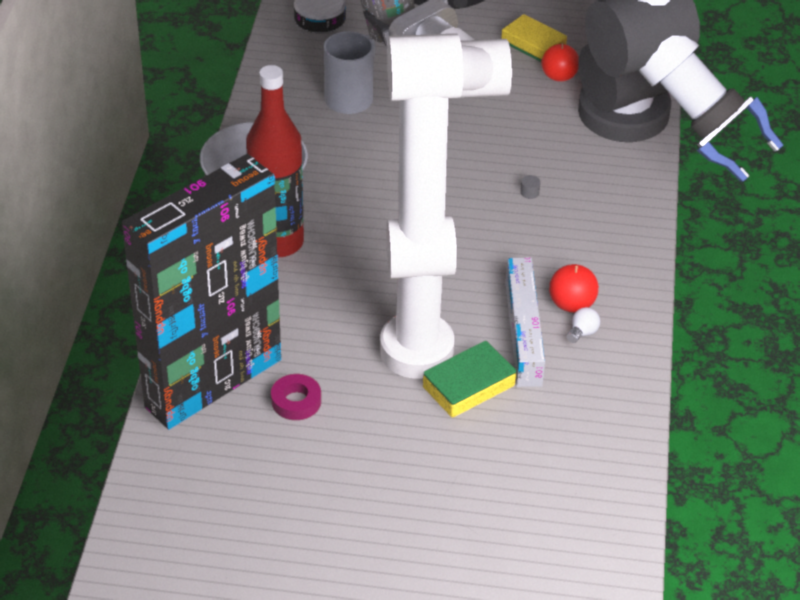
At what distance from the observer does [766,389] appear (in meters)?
3.266

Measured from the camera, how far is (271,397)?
2.323m

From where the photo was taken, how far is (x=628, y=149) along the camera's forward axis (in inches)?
107.01

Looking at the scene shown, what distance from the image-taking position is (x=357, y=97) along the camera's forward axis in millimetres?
2746

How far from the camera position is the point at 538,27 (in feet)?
9.486

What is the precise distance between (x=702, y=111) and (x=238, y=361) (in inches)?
28.43

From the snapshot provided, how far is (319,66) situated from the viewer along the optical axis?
2849 mm

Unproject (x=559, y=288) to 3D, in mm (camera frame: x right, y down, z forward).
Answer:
(218, -16, 2431)

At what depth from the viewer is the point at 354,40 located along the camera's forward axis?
2.755 metres

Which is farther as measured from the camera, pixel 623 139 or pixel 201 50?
pixel 201 50

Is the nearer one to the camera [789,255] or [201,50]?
[789,255]

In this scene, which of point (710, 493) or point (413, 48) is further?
point (710, 493)

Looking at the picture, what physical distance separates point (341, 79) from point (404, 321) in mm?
542

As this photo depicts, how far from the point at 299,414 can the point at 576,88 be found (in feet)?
2.673

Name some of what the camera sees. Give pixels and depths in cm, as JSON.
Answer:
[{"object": "sponge", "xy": [469, 378], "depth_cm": 233.4}, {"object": "bottle", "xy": [280, 158], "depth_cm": 240.5}]

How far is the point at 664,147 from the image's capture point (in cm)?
272.3

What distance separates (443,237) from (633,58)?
1.326 feet

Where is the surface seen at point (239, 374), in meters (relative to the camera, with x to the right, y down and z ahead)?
(-0.211, 0.098, 2.342)
